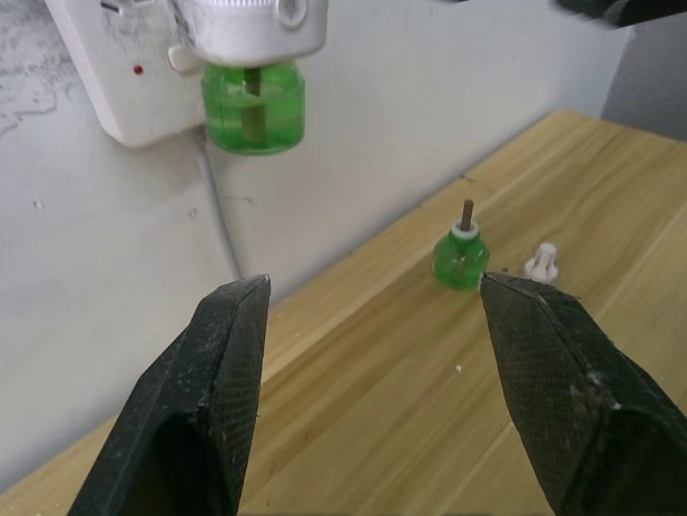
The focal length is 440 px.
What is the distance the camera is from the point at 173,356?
0.218 feet

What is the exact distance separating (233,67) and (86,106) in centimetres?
8.6

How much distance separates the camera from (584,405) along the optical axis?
62 mm

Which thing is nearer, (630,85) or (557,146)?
(557,146)

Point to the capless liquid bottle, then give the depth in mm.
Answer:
(462,259), 361 mm

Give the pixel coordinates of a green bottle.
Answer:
(253, 105)

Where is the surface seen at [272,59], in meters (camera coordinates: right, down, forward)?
(-0.027, -0.074, 0.163)

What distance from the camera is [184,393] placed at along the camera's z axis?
60 millimetres

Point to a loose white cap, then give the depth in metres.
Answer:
[540, 261], 0.351 metres

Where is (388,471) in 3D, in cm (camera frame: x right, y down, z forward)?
(2.6, 12.8, 26.7)

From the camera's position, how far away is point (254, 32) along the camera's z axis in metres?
0.153

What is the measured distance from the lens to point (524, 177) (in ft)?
1.579

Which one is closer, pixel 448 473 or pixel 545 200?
pixel 448 473

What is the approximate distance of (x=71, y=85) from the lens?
194 millimetres

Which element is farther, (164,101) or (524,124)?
(524,124)

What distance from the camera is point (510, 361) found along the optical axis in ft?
0.289

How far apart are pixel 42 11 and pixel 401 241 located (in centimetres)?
31.4

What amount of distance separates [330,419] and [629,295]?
0.250 m

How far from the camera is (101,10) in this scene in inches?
6.53

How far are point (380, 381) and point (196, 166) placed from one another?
0.615ft
